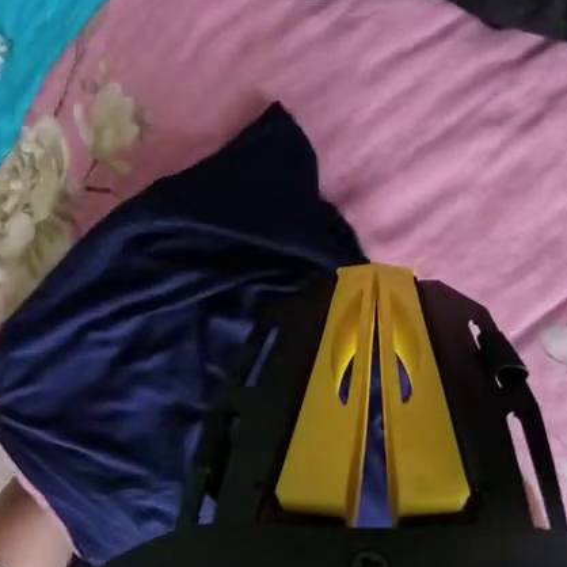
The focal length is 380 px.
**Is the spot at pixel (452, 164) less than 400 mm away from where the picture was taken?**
Yes

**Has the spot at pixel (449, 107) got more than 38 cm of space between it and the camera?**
No

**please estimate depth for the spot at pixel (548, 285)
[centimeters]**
17.3 cm

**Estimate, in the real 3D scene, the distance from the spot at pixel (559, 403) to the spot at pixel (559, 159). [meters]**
0.142 m

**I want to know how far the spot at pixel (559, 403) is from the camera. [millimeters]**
178 mm

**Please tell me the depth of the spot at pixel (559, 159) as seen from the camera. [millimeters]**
160 mm

